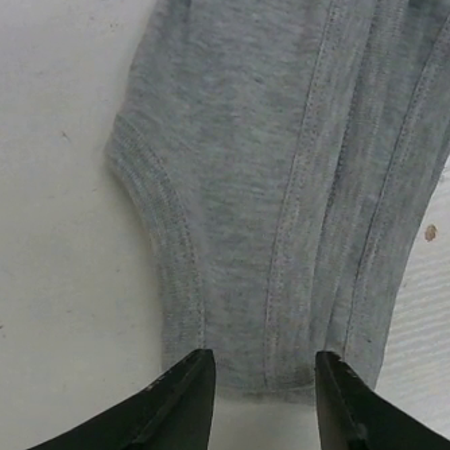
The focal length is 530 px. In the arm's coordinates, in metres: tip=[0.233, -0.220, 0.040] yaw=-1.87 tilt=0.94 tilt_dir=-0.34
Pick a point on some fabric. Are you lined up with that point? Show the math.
Fabric: at (295, 108)
Where the gripper would land if it went straight down: (260, 359)
Gap right in the picture: about 0.012 m
Gap up in the picture: about 0.085 m
Picture right, in the arm's axes = (cos(yaw), sin(yaw)) = (cos(-1.87), sin(-1.87)) = (-0.295, -0.956)
Picture up, in the arm's axes = (-sin(yaw), cos(yaw)) = (0.956, -0.295)
Move = gap right * picture right + gap up * picture up = 0.012 * (-0.295, -0.956) + 0.085 * (0.956, -0.295) = (0.078, -0.037) m
Target = tip + move = (0.233, -0.220) + (0.078, -0.037) = (0.311, -0.257) m
Distance to move = sqrt(0.078^2 + (-0.037)^2) = 0.086 m
Lined up (within 0.02 m)? 0.086 >= 0.02, so no
